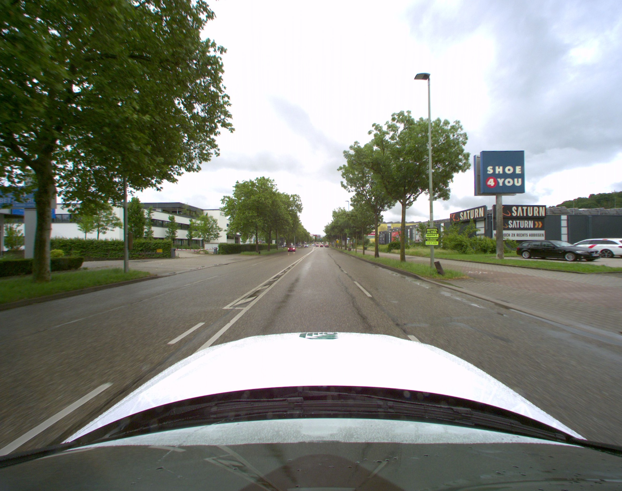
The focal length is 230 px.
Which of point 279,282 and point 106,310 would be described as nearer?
point 106,310

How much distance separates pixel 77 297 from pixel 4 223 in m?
22.2

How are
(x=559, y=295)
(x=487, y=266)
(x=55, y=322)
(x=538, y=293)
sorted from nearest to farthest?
(x=55, y=322) < (x=559, y=295) < (x=538, y=293) < (x=487, y=266)

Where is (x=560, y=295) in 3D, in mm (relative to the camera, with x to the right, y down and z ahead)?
(6861, 1402, 6503)

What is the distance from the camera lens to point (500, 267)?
13.0 meters

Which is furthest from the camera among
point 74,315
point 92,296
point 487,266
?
point 487,266

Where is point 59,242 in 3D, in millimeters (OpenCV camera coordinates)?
(-27420, -156, 24963)

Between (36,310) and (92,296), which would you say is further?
(92,296)

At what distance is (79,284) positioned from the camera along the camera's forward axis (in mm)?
8932

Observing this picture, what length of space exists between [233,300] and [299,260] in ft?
53.9

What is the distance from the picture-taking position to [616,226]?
32725 millimetres

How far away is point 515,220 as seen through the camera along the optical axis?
30442 mm

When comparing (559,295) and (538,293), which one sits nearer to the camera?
(559,295)

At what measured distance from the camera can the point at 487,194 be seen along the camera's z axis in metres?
17.4

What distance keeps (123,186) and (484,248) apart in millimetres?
32749

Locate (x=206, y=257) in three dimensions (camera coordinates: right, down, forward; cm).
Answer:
(-1310, 160, 2791)

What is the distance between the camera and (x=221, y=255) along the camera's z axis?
33.8 meters

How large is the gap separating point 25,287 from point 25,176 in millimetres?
7710

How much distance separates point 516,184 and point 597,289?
1269cm

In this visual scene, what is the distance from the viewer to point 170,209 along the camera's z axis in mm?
56833

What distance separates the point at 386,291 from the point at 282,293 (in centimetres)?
343

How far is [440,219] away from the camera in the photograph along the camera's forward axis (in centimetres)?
4757

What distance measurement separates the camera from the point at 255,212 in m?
34.6
